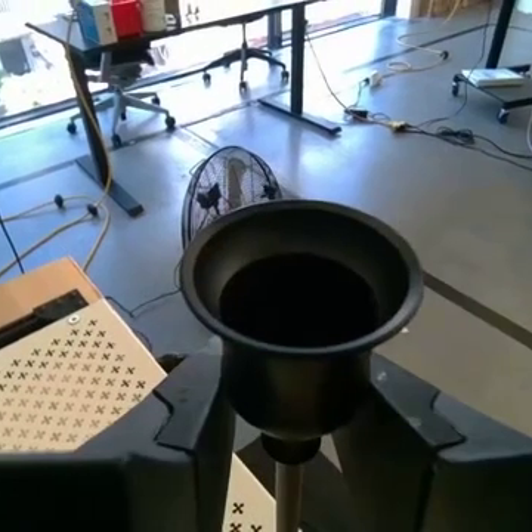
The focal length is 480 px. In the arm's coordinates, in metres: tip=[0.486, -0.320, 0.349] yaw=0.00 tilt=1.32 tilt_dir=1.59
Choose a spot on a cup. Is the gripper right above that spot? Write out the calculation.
Cup: pixel (299, 288)
Spot straight below the gripper: (288, 347)
Gap right in the picture ≈ 0.003 m
Gap up in the picture ≈ -0.001 m
Picture right, in the arm's axes = (cos(yaw), sin(yaw)) = (cos(0.00), sin(0.00)) = (1.000, 0.000)
Picture up, in the arm's axes = (-sin(yaw), cos(yaw)) = (0.000, 1.000)
Move = gap right · picture right + gap up · picture up = 0.003 · (1.000, 0.000) + (-0.001) · (0.000, 1.000) = (0.003, -0.001) m
New position = tip + move = (0.486, -0.320) + (0.003, -0.001) = (0.489, -0.321) m
Length of the move = √(0.003² + (-0.001)²) = 0.003 m
Lined up (within 0.02 m)? 0.003 < 0.02, so yes
